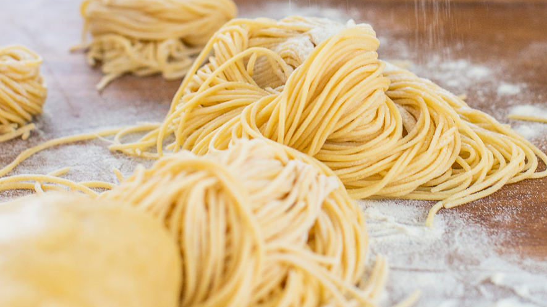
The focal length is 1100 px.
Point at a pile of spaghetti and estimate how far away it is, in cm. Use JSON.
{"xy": [339, 114], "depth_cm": 55.4}
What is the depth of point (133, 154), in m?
0.613
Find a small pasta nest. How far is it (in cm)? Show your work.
Position in the image: (151, 23)
Edges: (76, 47), (233, 4)
Apparent size = sqrt((233 - 76)^2 + (47 - 4)^2) = 163 px
Actual size ≈ 11.2 cm
Depth = focal length * actual size / apparent size = 1100 * 11.2 / 163 = 75.6 cm
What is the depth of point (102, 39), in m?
0.756
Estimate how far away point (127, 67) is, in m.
0.733
